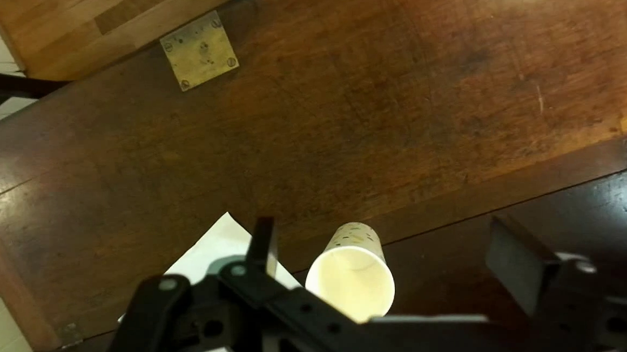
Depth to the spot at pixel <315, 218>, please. ~48.8cm
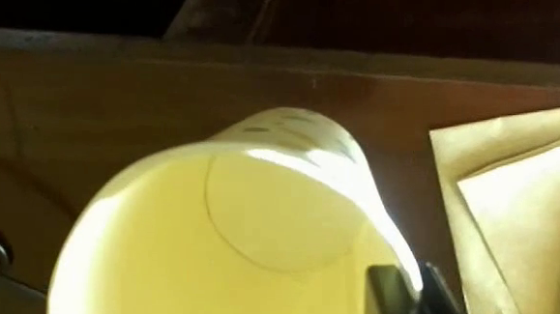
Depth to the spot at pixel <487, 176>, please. ~28.5cm
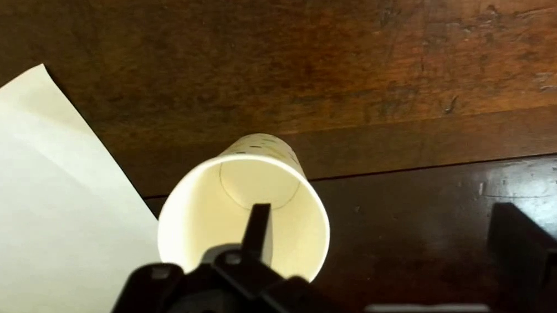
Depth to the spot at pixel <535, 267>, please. ~12.3cm
